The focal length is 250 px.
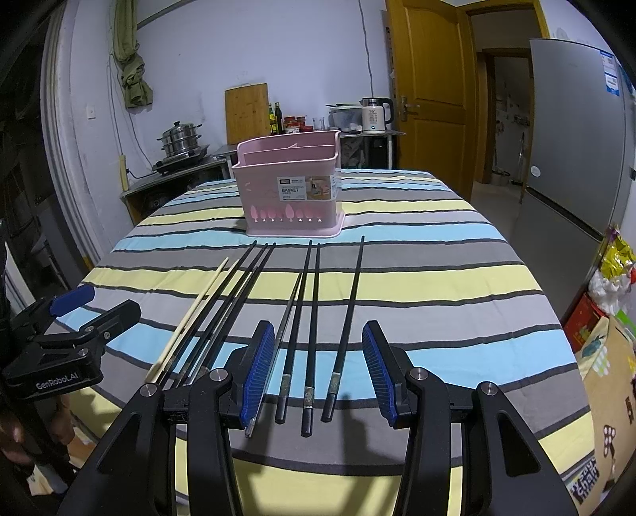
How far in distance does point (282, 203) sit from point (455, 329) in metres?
0.263

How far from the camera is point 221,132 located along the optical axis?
1502 millimetres

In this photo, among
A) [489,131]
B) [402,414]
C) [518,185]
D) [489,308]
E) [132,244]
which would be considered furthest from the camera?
[518,185]

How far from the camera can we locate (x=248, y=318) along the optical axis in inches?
9.02

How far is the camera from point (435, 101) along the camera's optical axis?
4.339ft

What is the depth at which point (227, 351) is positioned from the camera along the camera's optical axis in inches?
7.81

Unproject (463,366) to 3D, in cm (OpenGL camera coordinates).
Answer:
(11.7, -8.0, -15.8)

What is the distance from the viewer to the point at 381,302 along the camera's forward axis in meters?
0.230

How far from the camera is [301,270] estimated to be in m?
0.284

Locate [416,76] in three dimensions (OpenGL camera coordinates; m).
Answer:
(0.689, 1.316, -1.197)

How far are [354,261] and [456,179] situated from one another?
1999 millimetres

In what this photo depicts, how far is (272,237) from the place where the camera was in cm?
35.1

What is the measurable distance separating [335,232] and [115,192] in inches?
58.72

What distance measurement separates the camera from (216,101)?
4.456 ft

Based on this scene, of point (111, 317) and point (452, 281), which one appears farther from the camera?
point (452, 281)

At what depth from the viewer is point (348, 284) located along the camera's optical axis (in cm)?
25.6

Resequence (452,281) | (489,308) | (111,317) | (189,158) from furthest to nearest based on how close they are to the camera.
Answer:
1. (189,158)
2. (452,281)
3. (489,308)
4. (111,317)

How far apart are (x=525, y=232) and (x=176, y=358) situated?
134.9cm

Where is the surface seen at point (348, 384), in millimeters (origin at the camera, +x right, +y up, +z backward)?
(24, -87, -165)

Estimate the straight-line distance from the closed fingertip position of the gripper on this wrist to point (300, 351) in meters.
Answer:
0.075

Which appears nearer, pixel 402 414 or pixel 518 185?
pixel 402 414

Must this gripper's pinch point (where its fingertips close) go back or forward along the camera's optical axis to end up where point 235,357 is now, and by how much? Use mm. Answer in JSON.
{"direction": "back", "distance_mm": 41}

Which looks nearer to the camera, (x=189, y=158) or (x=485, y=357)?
(x=485, y=357)

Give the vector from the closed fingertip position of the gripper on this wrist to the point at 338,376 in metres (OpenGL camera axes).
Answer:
(0.016, -0.046, -0.041)

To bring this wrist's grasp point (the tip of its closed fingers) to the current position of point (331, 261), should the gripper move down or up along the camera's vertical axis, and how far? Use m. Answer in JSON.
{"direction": "up", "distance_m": 0.043}

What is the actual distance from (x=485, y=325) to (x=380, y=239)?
0.574ft

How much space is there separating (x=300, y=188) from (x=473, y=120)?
2.049 meters
